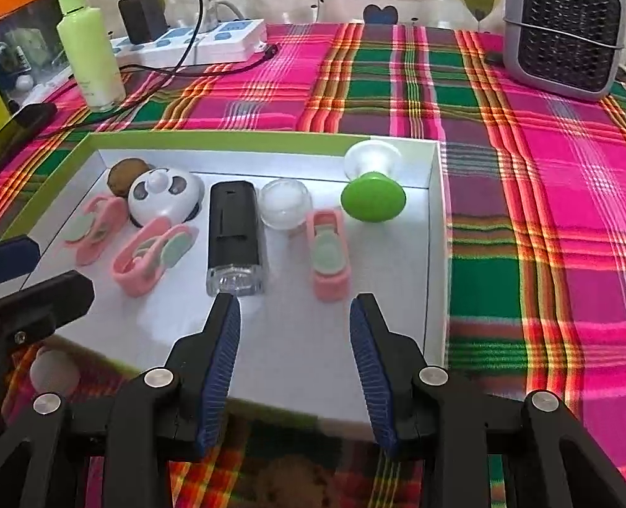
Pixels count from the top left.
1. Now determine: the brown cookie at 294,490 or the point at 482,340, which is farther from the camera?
The point at 482,340 lies farther out.
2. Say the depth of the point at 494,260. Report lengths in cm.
Looks like 18.2 cm.
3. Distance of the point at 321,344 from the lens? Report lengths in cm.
I'd say 16.5 cm.
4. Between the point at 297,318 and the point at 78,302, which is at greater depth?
The point at 297,318, I'd say.
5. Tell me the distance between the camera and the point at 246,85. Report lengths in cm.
About 31.9 cm.
